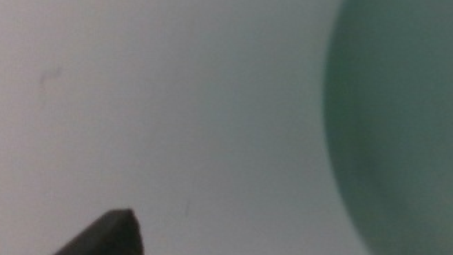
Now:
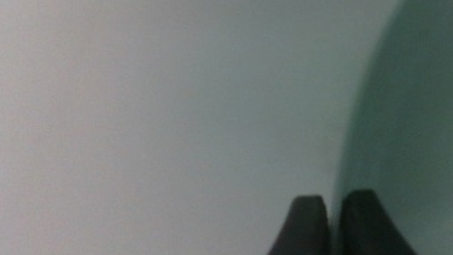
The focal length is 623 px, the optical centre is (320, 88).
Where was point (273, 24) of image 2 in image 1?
[298, 24]
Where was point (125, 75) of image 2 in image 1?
[205, 63]
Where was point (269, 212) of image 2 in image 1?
[303, 146]
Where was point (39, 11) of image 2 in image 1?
[148, 26]
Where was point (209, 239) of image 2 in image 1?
[266, 164]
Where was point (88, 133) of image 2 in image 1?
[185, 101]
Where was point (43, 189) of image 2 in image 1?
[160, 138]
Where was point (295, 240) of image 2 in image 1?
on the gripper
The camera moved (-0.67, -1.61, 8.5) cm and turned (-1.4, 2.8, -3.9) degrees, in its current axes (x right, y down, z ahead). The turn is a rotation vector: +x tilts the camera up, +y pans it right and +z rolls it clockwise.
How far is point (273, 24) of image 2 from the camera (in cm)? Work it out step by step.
Same point in image 1: (298, 24)
Lens distortion: small
With the camera's turn undone = (298, 24) rotated by (1.4, -2.8, 3.9) degrees = (272, 6)
Disparity in y = 6 - 24 = -18 px
Pixels from centre = 6 - 88 = -82 px
Depth = (focal length * move down - pixels from centre * move ahead) / disparity = (623 * (-1.61) - (-82) * 8.5) / (-18) = (-1003.03 - (-697)) / (-18) = -306.03 / (-18) = 17.0 cm
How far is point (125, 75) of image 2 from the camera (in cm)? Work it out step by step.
Same point in image 1: (205, 63)
Lens distortion: small
With the camera's turn undone = (205, 63) rotated by (1.4, -2.8, 3.9) degrees = (176, 39)
Disparity in x = 176 - 125 = 51 px
Pixels from centre = 176 - 320 = -144 px
Depth = (focal length * move right - pixels from centre * move ahead) / disparity = (623 * (-0.67) - (-144) * 8.5) / 51 = (-417.41 - (-1224)) / 51 = 806.59 / 51 = 15.8 cm
